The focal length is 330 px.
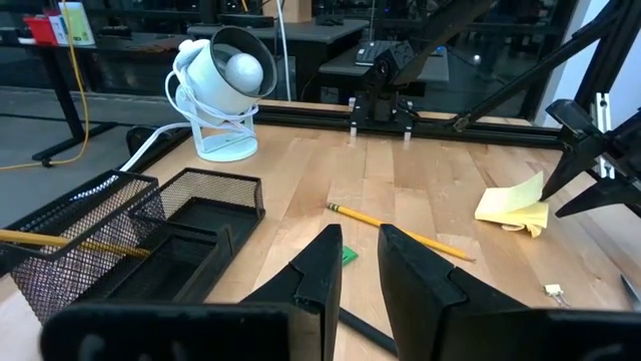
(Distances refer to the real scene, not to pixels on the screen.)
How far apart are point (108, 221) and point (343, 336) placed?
0.21 m

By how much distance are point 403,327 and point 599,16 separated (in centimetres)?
69.9

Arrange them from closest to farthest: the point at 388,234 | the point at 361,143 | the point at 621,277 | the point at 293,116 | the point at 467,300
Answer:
the point at 467,300, the point at 388,234, the point at 621,277, the point at 361,143, the point at 293,116

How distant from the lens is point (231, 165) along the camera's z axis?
52.8cm

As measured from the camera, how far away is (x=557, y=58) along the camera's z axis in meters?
0.56

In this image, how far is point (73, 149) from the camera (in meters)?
2.34

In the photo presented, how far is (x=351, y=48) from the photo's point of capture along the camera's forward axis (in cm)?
113.7

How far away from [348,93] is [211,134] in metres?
0.49

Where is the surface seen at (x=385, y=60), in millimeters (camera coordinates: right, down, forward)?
(113, -225, 590)

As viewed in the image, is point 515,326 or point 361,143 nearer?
point 515,326

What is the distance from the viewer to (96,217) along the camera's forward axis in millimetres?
262

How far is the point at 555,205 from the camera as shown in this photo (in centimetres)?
46.0

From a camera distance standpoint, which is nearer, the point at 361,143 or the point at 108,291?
the point at 108,291

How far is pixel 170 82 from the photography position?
49.6 cm

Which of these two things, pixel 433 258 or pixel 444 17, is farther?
pixel 444 17

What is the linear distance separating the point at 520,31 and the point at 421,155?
3.14 metres

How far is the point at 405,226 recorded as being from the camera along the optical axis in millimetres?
405

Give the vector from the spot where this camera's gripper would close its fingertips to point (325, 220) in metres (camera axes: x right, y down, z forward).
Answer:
(-0.008, 0.026, 0.302)

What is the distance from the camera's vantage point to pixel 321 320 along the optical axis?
0.187 feet

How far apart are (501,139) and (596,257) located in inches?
12.62

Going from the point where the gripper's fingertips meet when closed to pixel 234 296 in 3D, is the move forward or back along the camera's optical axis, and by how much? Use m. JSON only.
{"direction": "forward", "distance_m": 0.194}

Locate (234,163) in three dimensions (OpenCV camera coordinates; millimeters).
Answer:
(-146, -33, 535)

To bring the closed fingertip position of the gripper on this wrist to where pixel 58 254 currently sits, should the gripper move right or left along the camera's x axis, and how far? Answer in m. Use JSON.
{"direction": "left", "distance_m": 0.182}

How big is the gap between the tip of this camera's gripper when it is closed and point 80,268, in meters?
0.24

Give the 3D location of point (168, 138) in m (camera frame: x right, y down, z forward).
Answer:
(-0.269, -0.079, 0.563)

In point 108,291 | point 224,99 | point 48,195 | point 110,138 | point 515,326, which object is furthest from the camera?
point 110,138

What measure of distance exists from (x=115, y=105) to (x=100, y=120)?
1.427ft
